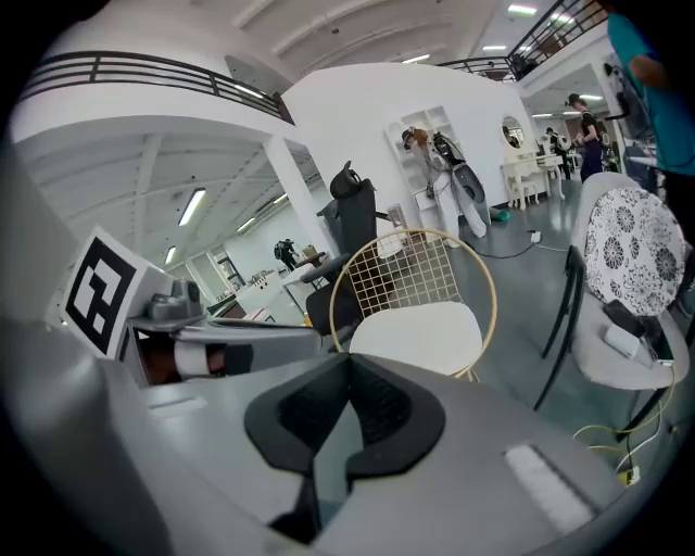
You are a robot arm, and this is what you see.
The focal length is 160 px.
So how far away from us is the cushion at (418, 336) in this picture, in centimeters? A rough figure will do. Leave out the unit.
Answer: 46
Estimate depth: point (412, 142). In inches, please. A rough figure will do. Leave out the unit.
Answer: 59
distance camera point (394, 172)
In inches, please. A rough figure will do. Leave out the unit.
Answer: 91
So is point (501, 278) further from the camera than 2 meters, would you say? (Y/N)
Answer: N
